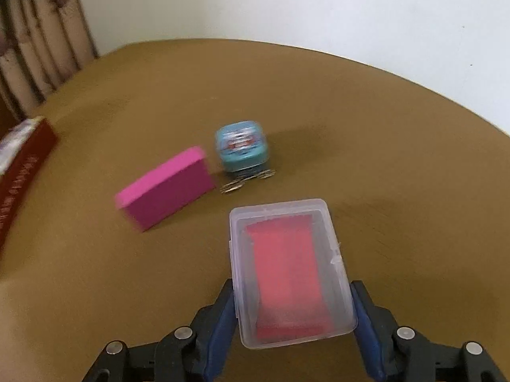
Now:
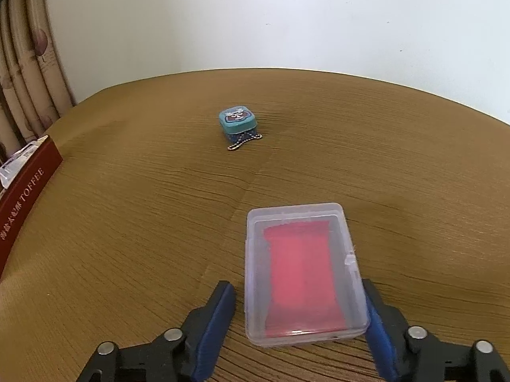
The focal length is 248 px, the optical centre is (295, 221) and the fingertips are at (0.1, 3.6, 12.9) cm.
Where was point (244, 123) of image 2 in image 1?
[249, 157]
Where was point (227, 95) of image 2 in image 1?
[242, 80]
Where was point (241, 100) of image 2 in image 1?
[256, 92]
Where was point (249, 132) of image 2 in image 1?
[254, 169]
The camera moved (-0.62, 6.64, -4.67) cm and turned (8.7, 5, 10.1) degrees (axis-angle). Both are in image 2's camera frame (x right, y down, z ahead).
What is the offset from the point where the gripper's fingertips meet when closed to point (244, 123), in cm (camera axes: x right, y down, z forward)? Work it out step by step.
Match in image 1: (249, 157)
Lens distortion: small
With the camera's turn undone = (249, 157) rotated by (-8.7, -5, -10.1) degrees = (220, 206)
Shift in y = 206 - 123 = 83 px
Pixels from centre = 206 - 221 = -15 px
Depth = (focal length × move down - pixels from centre × move ahead) / shift = (248 × 6.64 - (-15) × (-4.67)) / 83 = (1646.72 - 70.05) / 83 = 1576.67 / 83 = 19.0 cm
Right of the camera ≈ -4.2 cm
Down from the camera ≈ -8.1 cm
Offset = (right, down, depth) - fingertips = (-4.2, -8.1, 19.0) - (0.1, 3.6, 12.9) = (-4.3, -11.7, 6.1) cm
Between the fingers? no
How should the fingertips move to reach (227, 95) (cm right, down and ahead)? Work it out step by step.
Match in image 1: (242, 80)
Lens distortion: too large to triangulate
Estimated depth ≈ 27.8 cm
Right of the camera ≈ -8.7 cm
Down from the camera ≈ -16.1 cm
Offset = (right, down, depth) - fingertips = (-8.7, -16.1, 27.8) - (0.1, 3.6, 12.9) = (-8.8, -19.7, 14.9) cm
Between the fingers? no
